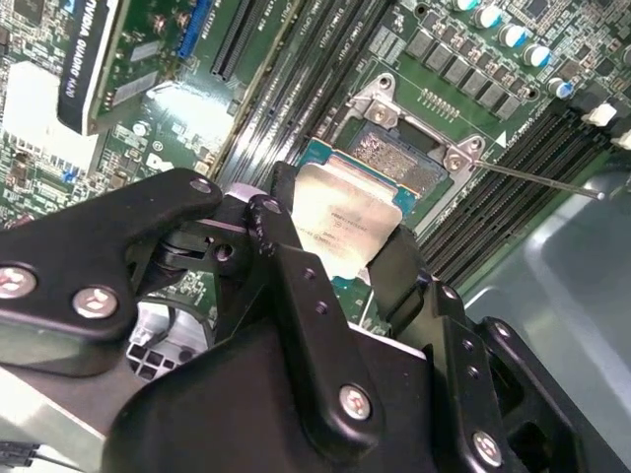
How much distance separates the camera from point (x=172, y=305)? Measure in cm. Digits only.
25.6

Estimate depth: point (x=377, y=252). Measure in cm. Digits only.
15.3

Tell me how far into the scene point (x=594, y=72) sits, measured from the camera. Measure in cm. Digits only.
17.7

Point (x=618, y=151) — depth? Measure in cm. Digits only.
19.0

